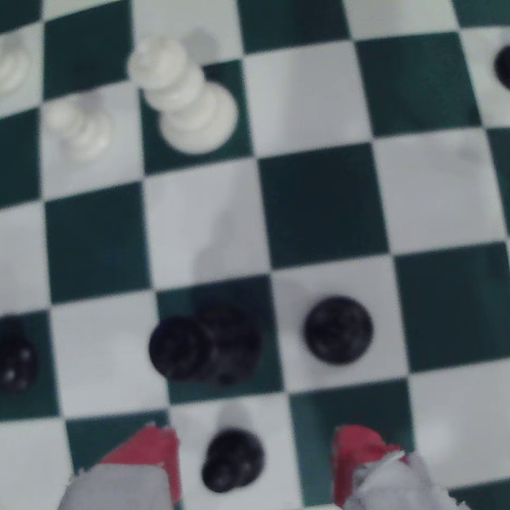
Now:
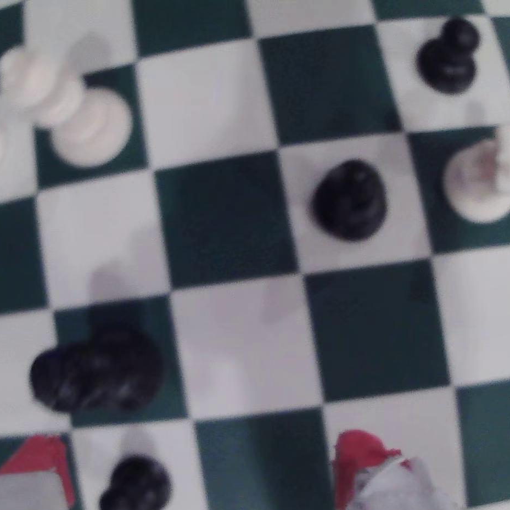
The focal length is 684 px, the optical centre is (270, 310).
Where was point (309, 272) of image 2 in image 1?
[399, 253]
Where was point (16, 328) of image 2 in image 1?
[118, 308]
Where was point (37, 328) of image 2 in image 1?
[139, 308]
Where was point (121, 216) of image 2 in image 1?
[224, 201]
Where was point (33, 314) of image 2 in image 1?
[135, 295]
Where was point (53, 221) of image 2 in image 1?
[159, 205]
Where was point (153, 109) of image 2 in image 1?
[257, 102]
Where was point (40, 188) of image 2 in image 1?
[147, 174]
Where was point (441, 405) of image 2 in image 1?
out of view
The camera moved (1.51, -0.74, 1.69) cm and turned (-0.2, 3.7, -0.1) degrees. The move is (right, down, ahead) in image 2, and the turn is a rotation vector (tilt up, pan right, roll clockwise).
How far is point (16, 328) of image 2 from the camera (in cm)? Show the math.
In image 1: (118, 308)
Lens distortion: too large to triangulate
Depth ≈ 19.1 cm
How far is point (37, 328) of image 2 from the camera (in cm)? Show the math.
In image 1: (139, 308)
Lens distortion: too large to triangulate
Depth ≈ 19.0 cm
